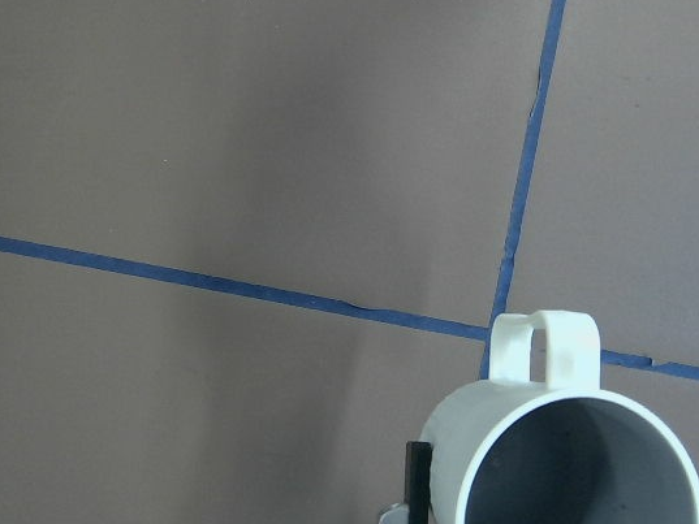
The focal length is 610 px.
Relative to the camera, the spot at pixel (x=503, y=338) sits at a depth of 237 mm.
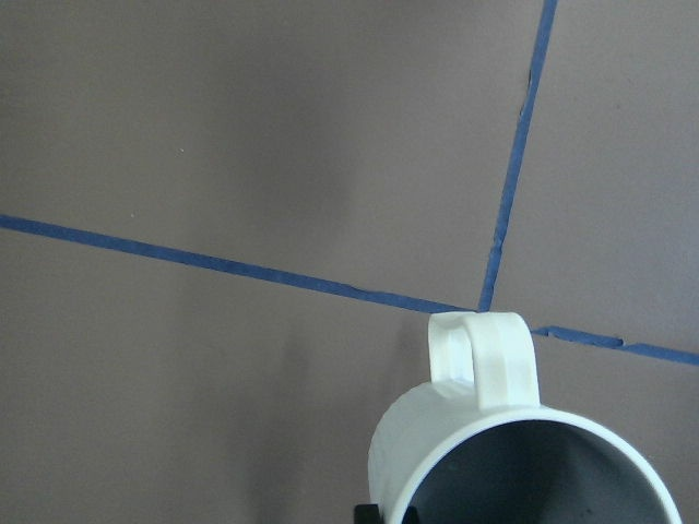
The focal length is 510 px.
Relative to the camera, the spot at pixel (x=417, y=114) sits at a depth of 389 mm.
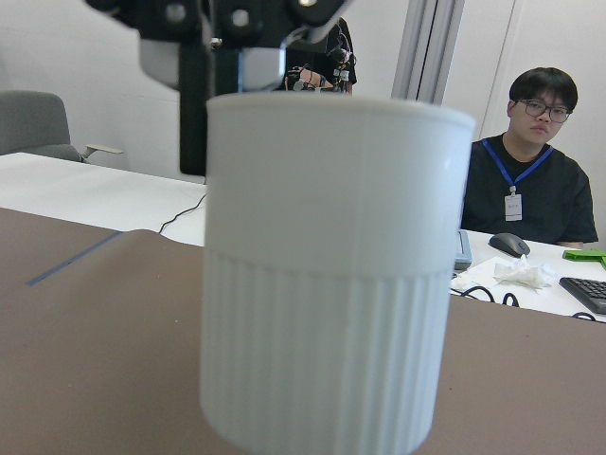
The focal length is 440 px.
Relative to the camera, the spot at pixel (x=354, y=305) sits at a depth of 100 mm.
